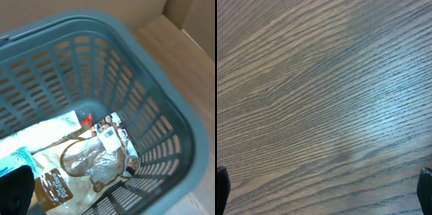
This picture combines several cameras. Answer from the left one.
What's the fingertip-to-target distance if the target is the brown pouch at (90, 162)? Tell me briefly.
The Euclidean distance from the gripper fingertips to the brown pouch at (90, 162) is 341 millimetres.
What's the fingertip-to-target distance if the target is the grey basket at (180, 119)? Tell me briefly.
The Euclidean distance from the gripper fingertips to the grey basket at (180, 119) is 164 millimetres.
